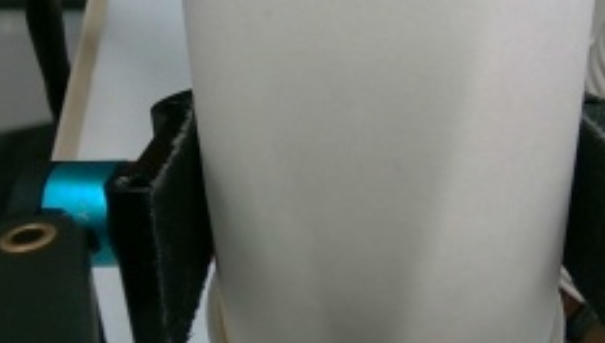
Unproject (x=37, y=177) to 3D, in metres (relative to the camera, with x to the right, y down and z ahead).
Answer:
(-0.040, 0.001, 0.088)

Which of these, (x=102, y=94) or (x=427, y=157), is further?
(x=102, y=94)

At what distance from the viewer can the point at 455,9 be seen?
63mm

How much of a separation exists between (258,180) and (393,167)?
0.062ft

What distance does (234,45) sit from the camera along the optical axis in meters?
0.072

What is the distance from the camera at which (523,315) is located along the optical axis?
86 mm

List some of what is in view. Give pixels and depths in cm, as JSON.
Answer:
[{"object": "cup", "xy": [385, 107], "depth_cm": 6.7}]

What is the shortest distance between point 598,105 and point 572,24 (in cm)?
3.3

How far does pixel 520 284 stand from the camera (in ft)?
0.271

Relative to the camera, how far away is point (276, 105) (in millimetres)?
71

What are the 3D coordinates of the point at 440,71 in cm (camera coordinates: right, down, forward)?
(1.6, -1.2, 6.6)

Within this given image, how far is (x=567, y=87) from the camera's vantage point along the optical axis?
0.075 metres

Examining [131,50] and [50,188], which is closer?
[50,188]

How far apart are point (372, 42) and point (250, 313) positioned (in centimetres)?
4.7

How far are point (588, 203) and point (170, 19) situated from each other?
0.892 feet

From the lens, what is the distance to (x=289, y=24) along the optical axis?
6.7 cm

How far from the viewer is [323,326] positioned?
0.270ft

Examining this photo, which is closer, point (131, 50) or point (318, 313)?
point (318, 313)
